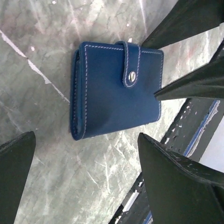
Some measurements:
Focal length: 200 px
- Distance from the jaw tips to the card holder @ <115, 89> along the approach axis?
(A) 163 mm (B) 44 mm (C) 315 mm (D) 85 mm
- B
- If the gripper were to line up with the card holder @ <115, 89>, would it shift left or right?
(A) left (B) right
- B
